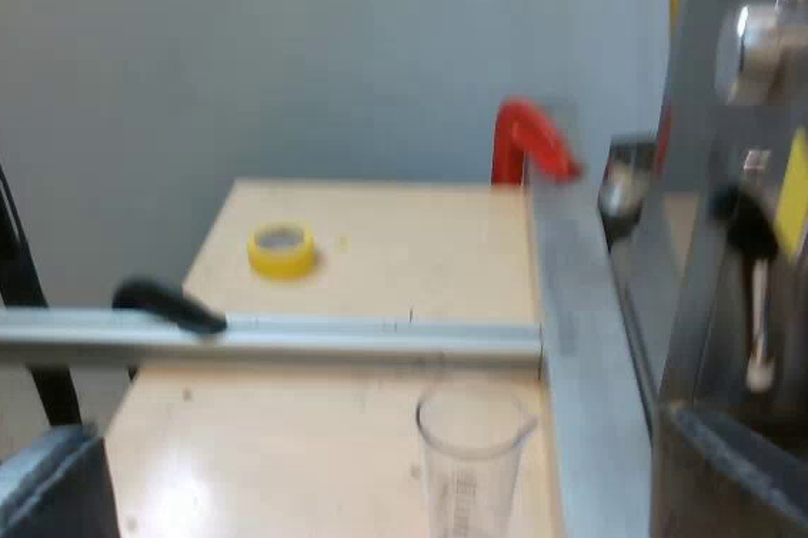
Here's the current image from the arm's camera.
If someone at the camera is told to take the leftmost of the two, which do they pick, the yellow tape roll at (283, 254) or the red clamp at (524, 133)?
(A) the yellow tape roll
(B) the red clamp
A
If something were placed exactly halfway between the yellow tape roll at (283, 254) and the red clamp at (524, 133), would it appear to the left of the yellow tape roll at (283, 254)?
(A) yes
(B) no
B
